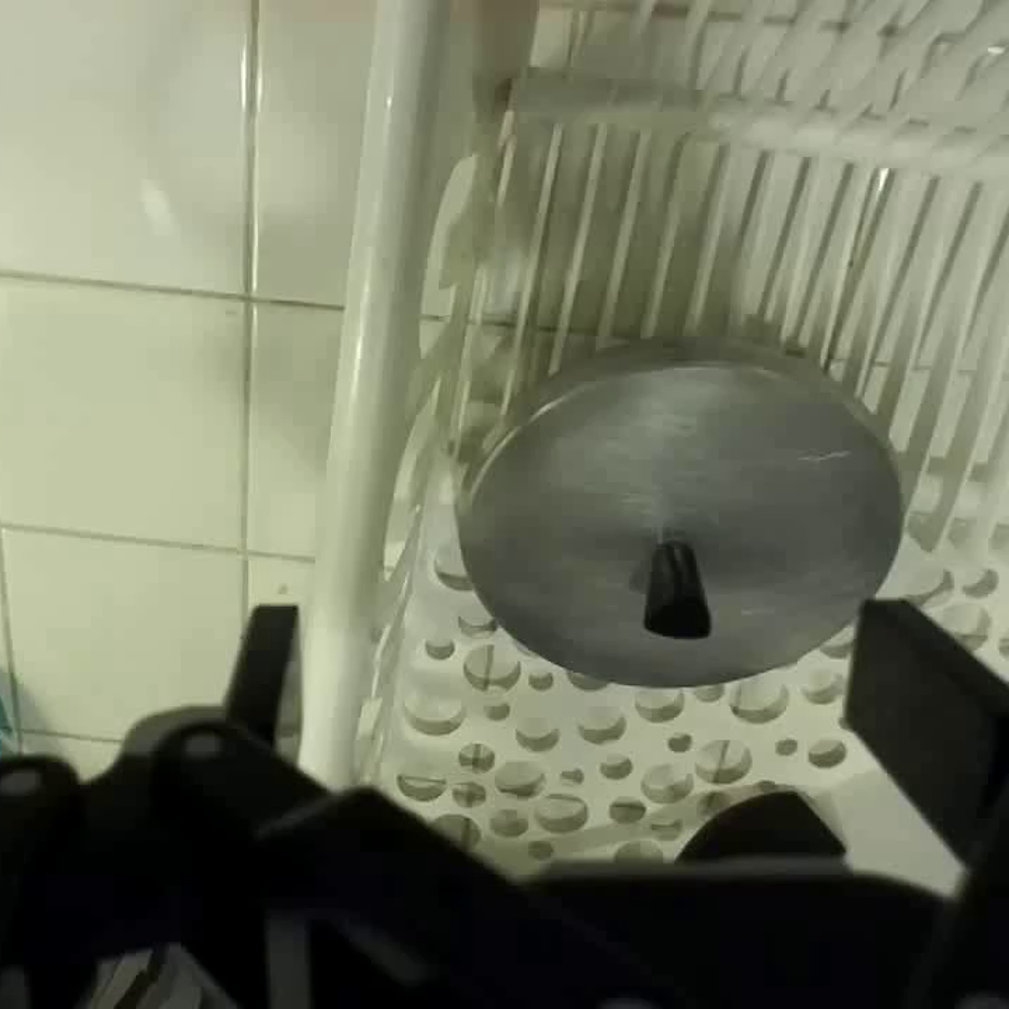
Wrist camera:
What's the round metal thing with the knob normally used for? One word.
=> Covering
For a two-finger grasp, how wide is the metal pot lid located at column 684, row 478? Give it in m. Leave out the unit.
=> 0.16
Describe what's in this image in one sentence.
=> A round metal lid with a black knob is propped in a white rack against a tiled wall, with a dark gripper in the foreground.
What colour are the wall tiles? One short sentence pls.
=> The wall tiles are off-white.
